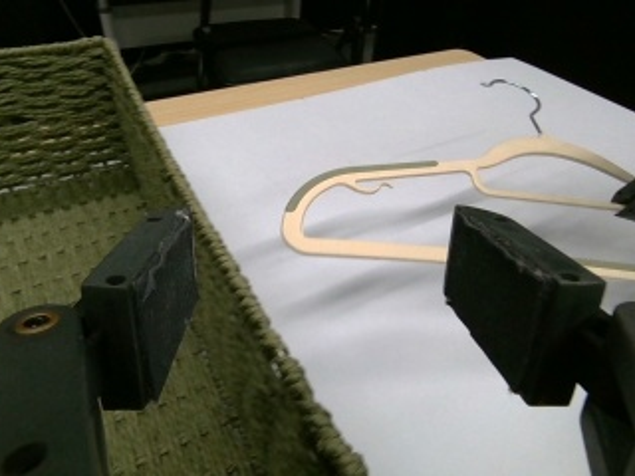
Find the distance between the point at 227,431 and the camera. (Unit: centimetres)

approx. 23.0 centimetres

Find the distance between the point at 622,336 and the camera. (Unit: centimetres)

approx. 7.0 centimetres

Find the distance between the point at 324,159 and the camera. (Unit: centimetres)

approx. 43.8 centimetres

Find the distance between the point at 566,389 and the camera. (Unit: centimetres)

approx. 8.2 centimetres

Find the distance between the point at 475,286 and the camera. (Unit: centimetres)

approx. 9.8 centimetres

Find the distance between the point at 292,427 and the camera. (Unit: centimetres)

approx. 14.3 centimetres

